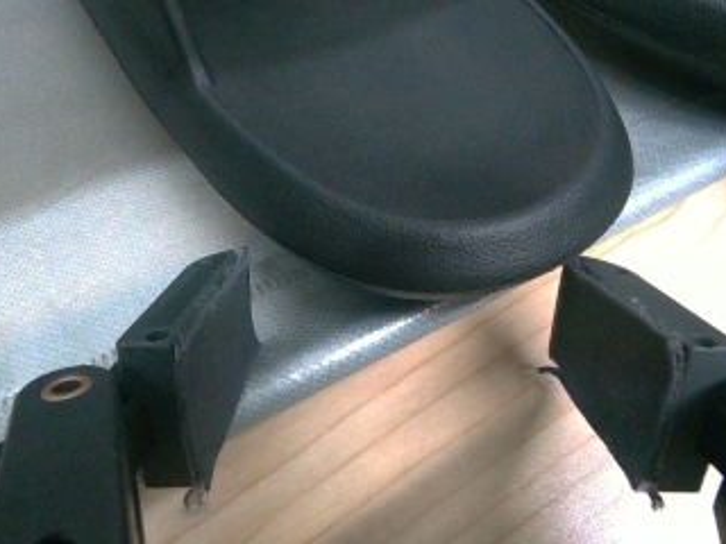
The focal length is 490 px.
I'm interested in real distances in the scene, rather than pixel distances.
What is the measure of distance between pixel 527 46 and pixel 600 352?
0.072 meters

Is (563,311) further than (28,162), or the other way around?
(28,162)

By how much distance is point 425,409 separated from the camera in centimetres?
10.5

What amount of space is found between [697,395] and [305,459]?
0.069 metres

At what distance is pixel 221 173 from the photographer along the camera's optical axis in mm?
96

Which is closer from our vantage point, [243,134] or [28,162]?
[243,134]

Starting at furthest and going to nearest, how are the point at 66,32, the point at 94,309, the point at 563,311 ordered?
the point at 66,32 → the point at 94,309 → the point at 563,311

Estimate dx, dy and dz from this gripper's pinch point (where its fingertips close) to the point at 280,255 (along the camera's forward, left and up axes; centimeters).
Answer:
(0.7, 2.9, 1.1)

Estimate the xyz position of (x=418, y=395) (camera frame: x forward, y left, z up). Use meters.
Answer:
(0.107, -0.012, -0.027)

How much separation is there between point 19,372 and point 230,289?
61 millimetres

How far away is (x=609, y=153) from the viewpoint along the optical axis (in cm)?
9.6

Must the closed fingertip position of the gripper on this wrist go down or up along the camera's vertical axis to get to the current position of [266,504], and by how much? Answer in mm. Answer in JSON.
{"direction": "down", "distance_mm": 39}

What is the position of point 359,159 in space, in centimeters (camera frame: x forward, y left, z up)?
(9.2, 0.1, 2.1)

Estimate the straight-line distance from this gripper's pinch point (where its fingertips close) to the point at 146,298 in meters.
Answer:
0.059

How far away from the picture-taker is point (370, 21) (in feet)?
0.375

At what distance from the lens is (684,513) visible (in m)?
0.090

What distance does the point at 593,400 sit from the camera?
8.2 centimetres

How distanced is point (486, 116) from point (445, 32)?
28 mm

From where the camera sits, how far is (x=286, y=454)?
0.100 meters

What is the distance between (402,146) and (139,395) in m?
0.063

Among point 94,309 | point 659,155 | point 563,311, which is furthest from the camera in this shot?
point 659,155

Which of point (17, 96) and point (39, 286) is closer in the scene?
point (39, 286)

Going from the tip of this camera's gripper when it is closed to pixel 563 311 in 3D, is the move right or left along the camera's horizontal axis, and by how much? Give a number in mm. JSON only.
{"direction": "right", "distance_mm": 27}

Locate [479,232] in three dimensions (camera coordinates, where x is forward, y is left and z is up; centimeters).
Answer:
(8.6, -2.0, 0.7)

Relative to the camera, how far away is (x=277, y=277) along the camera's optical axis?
4.54 inches

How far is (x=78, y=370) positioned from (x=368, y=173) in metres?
0.056

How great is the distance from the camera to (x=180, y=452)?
66 mm
